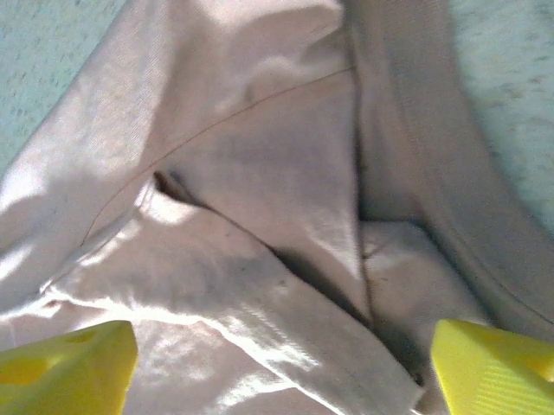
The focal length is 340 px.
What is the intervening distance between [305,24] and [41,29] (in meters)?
0.193

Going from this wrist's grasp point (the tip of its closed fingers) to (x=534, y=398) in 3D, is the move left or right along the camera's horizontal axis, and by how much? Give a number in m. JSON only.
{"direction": "right", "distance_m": 0.043}

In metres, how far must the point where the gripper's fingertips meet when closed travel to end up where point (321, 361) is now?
0.066

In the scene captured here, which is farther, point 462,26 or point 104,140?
point 104,140

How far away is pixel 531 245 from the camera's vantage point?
0.396 feet

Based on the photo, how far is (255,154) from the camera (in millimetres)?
161

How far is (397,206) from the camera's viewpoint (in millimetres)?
139

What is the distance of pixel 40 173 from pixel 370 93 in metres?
0.200

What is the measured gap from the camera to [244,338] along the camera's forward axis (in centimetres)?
15.9

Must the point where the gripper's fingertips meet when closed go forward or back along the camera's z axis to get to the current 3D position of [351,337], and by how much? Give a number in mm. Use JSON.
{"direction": "forward", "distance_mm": 52}

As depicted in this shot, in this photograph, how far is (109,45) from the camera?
0.497 feet

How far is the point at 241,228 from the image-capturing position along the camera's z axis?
165 millimetres

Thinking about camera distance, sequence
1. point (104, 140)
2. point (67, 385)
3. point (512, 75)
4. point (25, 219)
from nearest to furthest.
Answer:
point (67, 385)
point (512, 75)
point (104, 140)
point (25, 219)

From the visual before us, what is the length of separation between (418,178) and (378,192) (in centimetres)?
1.6

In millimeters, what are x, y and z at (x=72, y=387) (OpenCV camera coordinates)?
(-41, 36, 67)

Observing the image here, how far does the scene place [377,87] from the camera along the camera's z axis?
13.3cm

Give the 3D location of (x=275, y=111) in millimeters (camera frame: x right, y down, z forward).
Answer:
(-1, -45, 154)

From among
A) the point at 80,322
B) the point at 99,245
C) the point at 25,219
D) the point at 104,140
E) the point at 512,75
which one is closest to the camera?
the point at 512,75

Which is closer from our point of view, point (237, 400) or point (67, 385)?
point (67, 385)

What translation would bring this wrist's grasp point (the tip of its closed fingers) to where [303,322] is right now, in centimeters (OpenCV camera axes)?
(1.0, 1.5, 5.7)

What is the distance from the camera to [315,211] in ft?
0.499

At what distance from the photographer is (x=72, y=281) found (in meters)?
0.204

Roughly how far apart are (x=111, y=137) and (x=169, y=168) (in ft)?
0.113

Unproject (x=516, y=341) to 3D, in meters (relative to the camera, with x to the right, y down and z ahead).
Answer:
(0.052, 0.029, 0.074)

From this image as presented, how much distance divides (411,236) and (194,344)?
15.1 centimetres

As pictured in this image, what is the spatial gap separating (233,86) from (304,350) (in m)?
0.123
